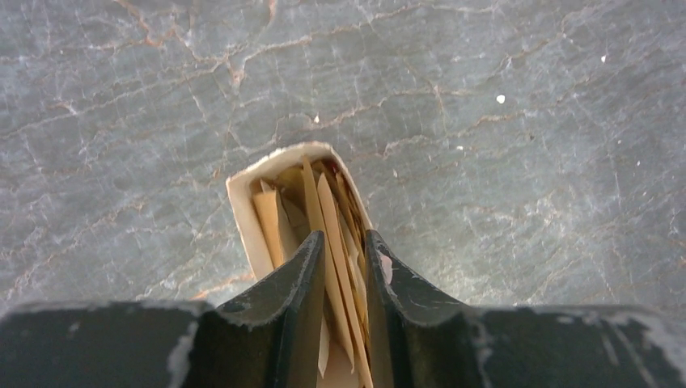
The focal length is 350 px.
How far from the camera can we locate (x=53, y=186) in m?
0.283

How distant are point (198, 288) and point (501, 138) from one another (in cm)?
28.5

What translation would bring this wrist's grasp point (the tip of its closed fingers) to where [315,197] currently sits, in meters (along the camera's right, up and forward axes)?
(-0.016, 0.017, 0.048)

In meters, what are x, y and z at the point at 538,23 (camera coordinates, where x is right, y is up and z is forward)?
(0.163, 0.147, 0.298)

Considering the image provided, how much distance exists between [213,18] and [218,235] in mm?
179

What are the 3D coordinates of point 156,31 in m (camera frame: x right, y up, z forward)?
(-0.157, 0.134, 0.284)

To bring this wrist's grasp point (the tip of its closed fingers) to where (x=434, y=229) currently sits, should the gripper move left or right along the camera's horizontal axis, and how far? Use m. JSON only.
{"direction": "right", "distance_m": 0.075}

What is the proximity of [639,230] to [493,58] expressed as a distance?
200mm

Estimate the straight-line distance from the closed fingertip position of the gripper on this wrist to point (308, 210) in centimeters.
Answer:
5.6

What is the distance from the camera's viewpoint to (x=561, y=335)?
0.032 meters

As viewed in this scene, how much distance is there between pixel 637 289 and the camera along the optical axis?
30.7 centimetres

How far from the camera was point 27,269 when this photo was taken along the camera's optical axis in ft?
0.931

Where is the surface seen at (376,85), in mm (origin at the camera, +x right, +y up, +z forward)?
(23, 92, 293)

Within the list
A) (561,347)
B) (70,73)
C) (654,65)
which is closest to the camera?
(561,347)

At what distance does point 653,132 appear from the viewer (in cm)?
30.5

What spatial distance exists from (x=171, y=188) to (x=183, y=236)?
4.1 centimetres

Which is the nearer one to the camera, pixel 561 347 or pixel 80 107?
pixel 561 347

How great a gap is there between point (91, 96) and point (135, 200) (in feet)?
0.302

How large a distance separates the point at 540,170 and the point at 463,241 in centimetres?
9.1

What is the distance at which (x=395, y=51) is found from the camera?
0.961 feet

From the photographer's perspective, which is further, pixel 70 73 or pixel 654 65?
pixel 654 65

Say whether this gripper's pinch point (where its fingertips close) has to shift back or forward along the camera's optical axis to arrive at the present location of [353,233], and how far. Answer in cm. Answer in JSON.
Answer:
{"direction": "forward", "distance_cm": 4.3}

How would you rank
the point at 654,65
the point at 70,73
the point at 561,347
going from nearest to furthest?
the point at 561,347, the point at 70,73, the point at 654,65

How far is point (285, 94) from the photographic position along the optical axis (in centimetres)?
29.0

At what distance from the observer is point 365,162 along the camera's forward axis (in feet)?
0.964

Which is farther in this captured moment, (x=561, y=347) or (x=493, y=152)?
(x=493, y=152)

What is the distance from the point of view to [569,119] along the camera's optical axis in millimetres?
301
